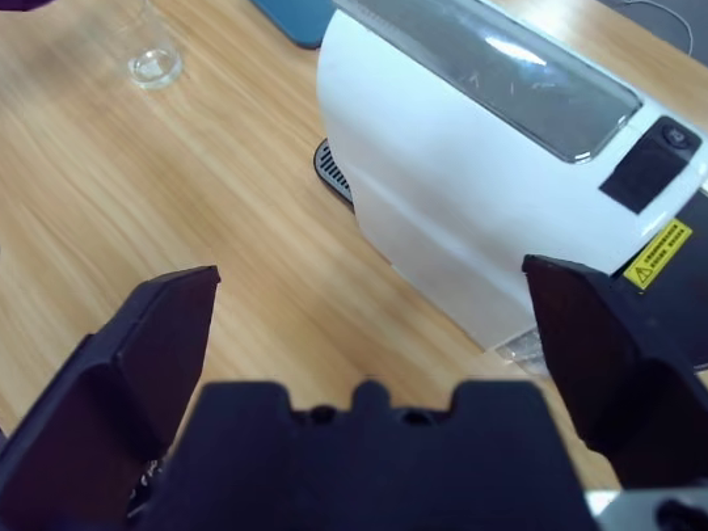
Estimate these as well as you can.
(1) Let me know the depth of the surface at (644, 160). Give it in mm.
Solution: 159 millimeters.
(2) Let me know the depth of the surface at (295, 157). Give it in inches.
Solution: 17.4 inches.
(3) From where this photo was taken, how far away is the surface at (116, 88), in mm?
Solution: 501 millimeters.
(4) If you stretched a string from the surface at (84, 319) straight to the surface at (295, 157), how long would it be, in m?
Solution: 0.274 meters.
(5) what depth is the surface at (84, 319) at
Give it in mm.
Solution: 400 millimeters.
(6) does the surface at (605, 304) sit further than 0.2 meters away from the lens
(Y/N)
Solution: N.
